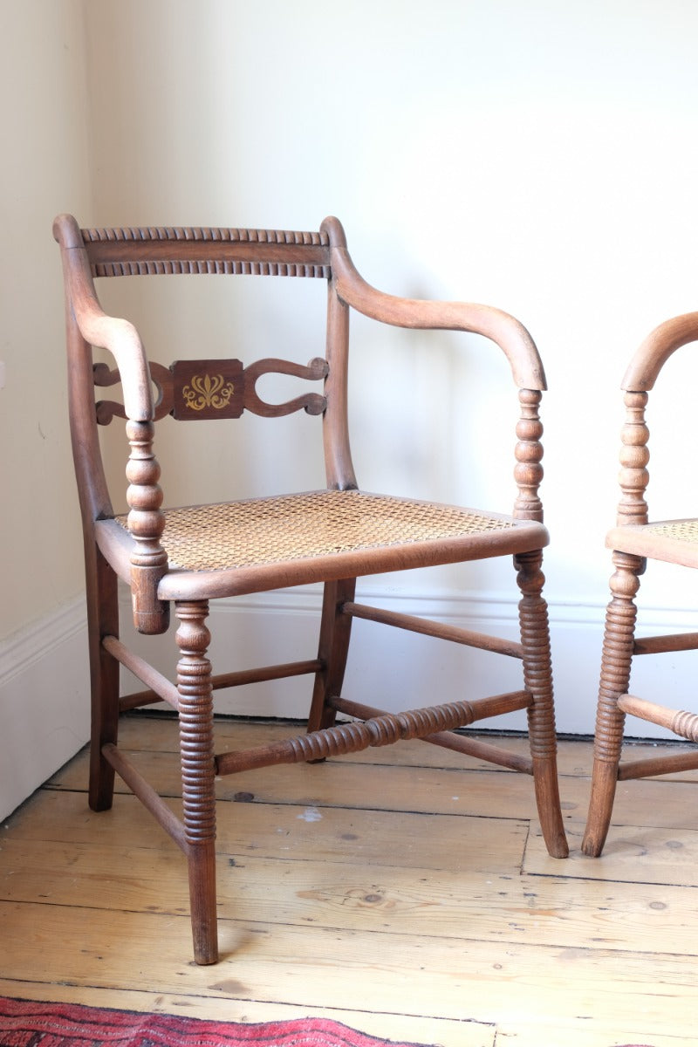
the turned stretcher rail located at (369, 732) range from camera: 2.094 m
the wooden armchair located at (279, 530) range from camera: 2.179 m
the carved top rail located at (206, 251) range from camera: 2.379 m
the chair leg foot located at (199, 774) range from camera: 2.005 m
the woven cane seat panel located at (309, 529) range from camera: 2.178 m
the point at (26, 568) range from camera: 2.515 m
